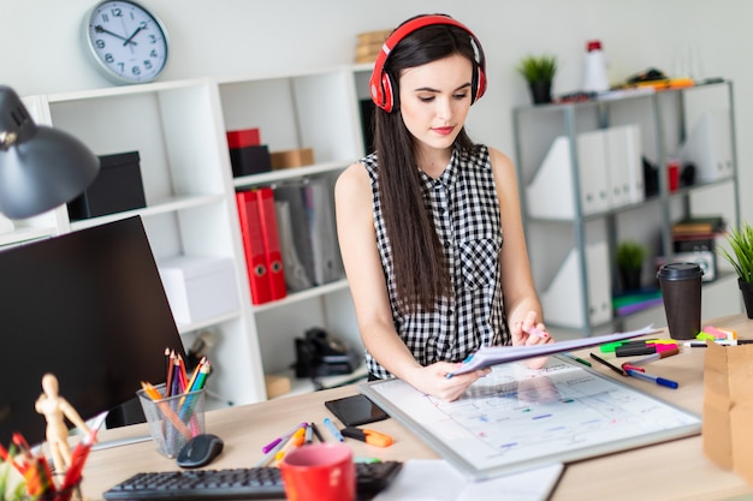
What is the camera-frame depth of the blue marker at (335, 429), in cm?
144.6
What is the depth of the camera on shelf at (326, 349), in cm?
322.9
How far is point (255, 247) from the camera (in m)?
2.932
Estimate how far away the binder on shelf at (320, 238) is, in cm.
313.1
